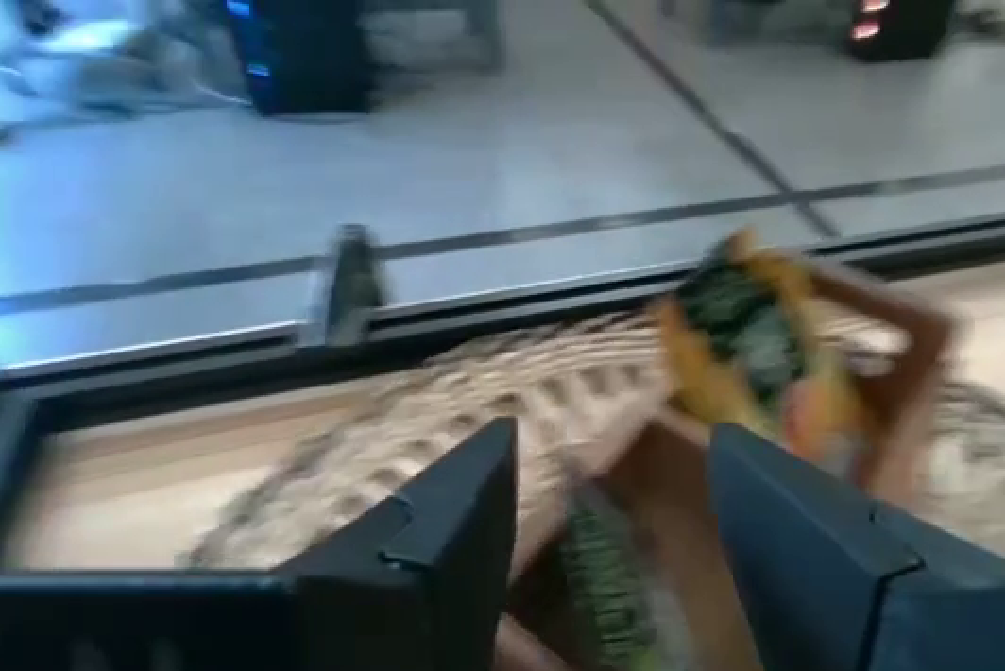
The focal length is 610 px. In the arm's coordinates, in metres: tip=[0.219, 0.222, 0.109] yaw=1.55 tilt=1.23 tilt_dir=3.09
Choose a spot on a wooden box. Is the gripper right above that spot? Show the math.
Wooden box: at (920, 363)
Where the gripper would land: (594, 608)
Error right in the image ~ 0.112 m
Error up in the image ~ 0.082 m
Image right, in the arm's axes = (cos(yaw), sin(yaw)) = (cos(1.55), sin(1.55)) = (0.021, 1.000)
Image up, in the arm's axes = (-sin(yaw), cos(yaw)) = (-1.000, 0.021)
Move = error right * image right + error up * image up = 0.112 * (0.021, 1.000) + 0.082 * (-1.000, 0.021) = (-0.080, 0.114) m
Target = tip + move = (0.219, 0.222) + (-0.080, 0.114) = (0.139, 0.336) m
Length of the move = sqrt((-0.080)**2 + 0.114**2) = 0.139 m
Lined up (within 0.02 m)? 0.139 >= 0.02, so no
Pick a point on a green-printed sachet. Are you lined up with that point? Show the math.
Green-printed sachet: at (741, 341)
Where the gripper would land: (594, 608)
Error right in the image ~ 0.045 m
Error up in the image ~ 0.076 m
Image right, in the arm's axes = (cos(yaw), sin(yaw)) = (cos(1.55), sin(1.55)) = (0.021, 1.000)
Image up, in the arm's axes = (-sin(yaw), cos(yaw)) = (-1.000, 0.021)
Move = error right * image right + error up * image up = 0.045 * (0.021, 1.000) + 0.076 * (-1.000, 0.021) = (-0.075, 0.047) m
Target = tip + move = (0.219, 0.222) + (-0.075, 0.047) = (0.144, 0.269) m
Length of the move = sqrt((-0.075)**2 + 0.047**2) = 0.089 m
Lined up (within 0.02 m)? 0.089 >= 0.02, so no
